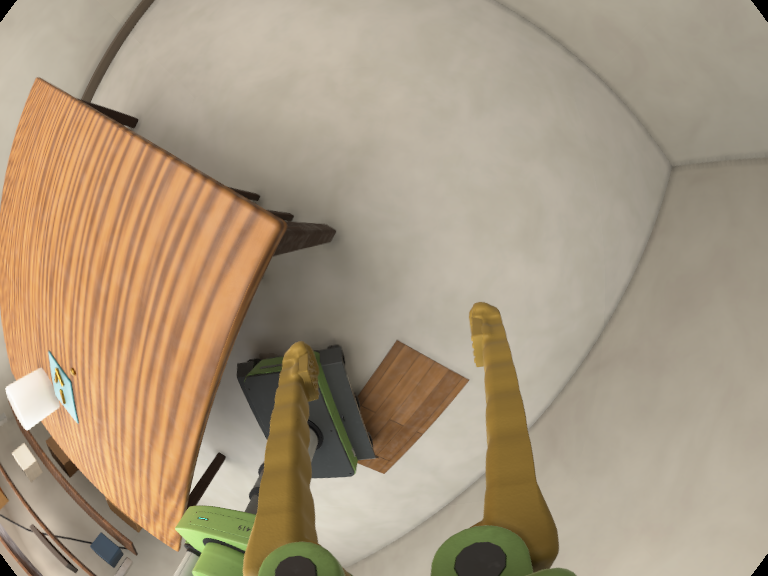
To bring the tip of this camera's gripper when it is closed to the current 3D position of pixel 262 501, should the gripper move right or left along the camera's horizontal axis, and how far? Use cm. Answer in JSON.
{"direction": "left", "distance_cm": 3.7}

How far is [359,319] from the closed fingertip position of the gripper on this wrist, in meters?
1.001

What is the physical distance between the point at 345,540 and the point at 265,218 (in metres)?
2.378

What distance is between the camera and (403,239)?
1091 mm

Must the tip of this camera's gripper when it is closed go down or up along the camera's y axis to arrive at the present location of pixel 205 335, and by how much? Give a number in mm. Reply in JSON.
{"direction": "down", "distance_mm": 46}

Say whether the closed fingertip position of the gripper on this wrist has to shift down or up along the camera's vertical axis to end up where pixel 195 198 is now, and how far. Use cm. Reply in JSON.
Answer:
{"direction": "up", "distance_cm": 17.1}

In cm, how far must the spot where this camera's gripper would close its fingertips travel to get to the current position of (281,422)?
9.0

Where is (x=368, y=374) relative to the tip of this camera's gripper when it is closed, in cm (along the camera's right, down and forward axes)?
(-7.4, 35.3, 104.4)

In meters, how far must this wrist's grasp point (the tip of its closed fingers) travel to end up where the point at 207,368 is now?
0.408

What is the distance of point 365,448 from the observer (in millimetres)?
1118

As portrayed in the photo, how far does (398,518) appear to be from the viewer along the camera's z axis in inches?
57.41

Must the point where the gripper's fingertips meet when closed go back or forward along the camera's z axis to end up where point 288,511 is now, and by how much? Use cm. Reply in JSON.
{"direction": "back", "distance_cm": 11.8}

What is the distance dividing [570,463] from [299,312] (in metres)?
1.409

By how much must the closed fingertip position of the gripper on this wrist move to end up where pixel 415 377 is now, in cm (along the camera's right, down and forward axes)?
(13.6, 36.6, 103.5)

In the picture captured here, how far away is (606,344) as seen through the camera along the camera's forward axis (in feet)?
3.586

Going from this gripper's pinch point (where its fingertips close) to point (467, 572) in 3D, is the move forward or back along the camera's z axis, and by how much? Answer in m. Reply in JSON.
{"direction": "back", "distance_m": 0.142}

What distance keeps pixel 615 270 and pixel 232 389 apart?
2074 mm

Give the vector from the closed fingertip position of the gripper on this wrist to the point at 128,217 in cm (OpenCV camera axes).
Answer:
(-47.7, -16.3, 18.6)

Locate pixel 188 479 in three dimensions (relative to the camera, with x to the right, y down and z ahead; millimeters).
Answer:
(-518, 507, 494)

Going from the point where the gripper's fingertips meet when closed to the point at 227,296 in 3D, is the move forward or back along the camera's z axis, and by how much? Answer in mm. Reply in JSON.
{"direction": "forward", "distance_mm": 212}
